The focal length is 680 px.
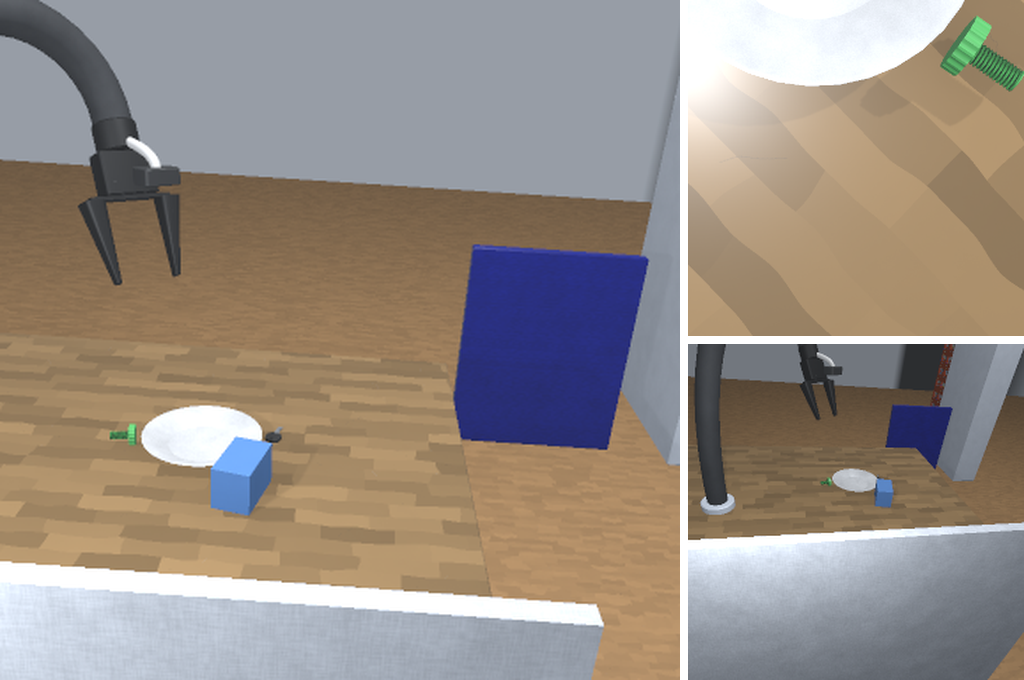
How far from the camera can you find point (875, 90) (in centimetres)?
33.5

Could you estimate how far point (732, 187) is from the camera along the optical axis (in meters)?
0.323

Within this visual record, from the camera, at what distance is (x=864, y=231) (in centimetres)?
33.0

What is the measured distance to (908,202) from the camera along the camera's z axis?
1.096ft

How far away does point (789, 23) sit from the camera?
325 millimetres

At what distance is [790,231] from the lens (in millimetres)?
326
